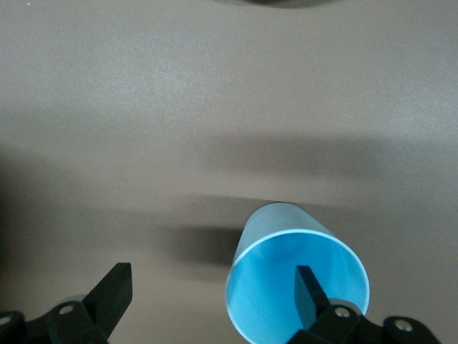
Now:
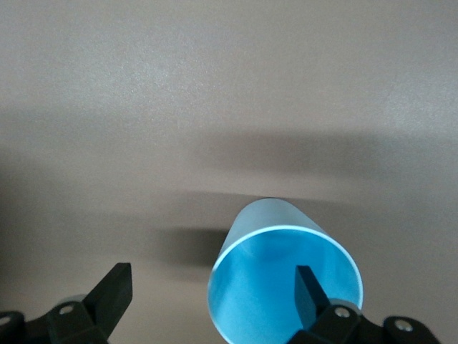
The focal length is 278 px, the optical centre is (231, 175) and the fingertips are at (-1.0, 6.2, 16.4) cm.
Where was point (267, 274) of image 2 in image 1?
[277, 274]
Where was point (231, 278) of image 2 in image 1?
[245, 279]
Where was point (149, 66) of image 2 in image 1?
[168, 76]
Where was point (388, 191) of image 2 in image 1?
[393, 198]
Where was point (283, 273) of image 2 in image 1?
[290, 274]
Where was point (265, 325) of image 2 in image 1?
[275, 324]
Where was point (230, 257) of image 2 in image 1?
[244, 259]
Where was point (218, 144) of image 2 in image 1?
[232, 150]
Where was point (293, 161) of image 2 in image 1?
[302, 168]
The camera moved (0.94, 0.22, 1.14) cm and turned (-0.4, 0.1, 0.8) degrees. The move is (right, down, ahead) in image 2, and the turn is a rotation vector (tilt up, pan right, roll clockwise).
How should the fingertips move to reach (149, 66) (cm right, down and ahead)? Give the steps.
In image 1: (168, 76)
Lens distortion: small
Without the rotation = (168, 76) rotated by (0.4, -0.1, -0.8) degrees = (166, 75)
Shift in x = 166 - 149 = 17 px
Pixels from centre = 166 - 231 = -65 px
Depth = (focal length · move right - pixels from centre · move ahead) / shift = (278 · 0.94 - (-65) · 1.14) / 17 = (261.32 - (-74.1)) / 17 = 335.42 / 17 = 19.7 cm
Right of the camera = (x - centre x) · depth / focal length = (149 - 231) · 19.7 / 278 = -5.8 cm
Down from the camera = (y - centre y) · depth / focal length = (66 - 175) · 19.7 / 278 = -7.7 cm
Offset = (right, down, depth) - fingertips = (-5.8, -7.7, 19.7) - (-1.0, 6.2, 16.4) = (-4.8, -13.9, 3.3) cm
Between the fingers? no
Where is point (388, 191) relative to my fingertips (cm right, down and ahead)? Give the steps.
In image 1: (393, 198)
Lens distortion: small
Without the rotation = (393, 198) rotated by (0.4, -0.1, -0.8) degrees = (393, 194)
Shift in x = 393 - 388 = 5 px, too small to triangulate
Depth by eye ≈ 20.7 cm
Right of the camera = (x - centre x) · depth / focal length = (388 - 231) · 20.7 / 278 = 11.7 cm
Down from the camera = (y - centre y) · depth / focal length = (191 - 175) · 20.7 / 278 = 1.2 cm
Offset = (right, down, depth) - fingertips = (11.7, 1.2, 20.7) - (-1.0, 6.2, 16.4) = (12.7, -5.0, 4.3) cm
Between the fingers? no
